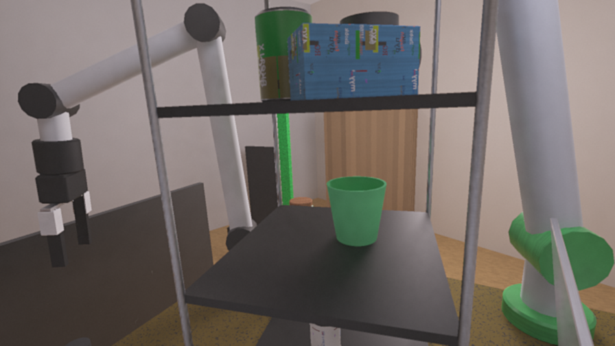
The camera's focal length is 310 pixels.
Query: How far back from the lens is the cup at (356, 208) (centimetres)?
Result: I'd estimate 39 centimetres.
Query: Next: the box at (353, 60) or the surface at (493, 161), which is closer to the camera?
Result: I'd say the box at (353, 60).
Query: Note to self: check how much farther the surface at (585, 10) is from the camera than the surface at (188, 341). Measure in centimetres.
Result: That's about 161 centimetres.
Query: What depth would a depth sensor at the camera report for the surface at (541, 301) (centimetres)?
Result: Maybe 51 centimetres.
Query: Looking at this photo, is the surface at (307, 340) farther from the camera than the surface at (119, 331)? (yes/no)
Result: No
